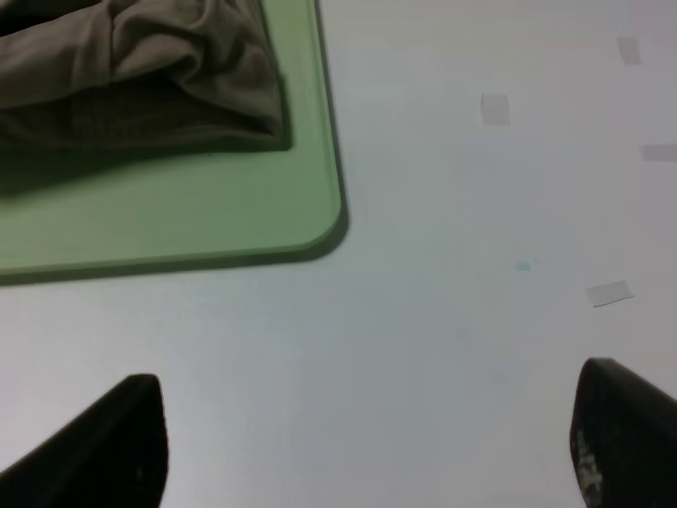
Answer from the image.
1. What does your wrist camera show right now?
A crumpled brownish cloth lies on a green board or tray on a pale tabletop with a few pieces of grey tape, and two dark gripper fingers show at the bottom corners.
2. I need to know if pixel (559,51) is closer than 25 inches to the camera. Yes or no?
Yes
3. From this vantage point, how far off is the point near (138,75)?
About 15.0 inches.
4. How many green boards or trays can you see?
Just one
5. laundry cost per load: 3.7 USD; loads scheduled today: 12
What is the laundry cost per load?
3.7 USD
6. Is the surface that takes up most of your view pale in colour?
Yes, most of the view is a pale, whitish surface.
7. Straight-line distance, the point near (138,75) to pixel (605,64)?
It comes to 13.3 inches.
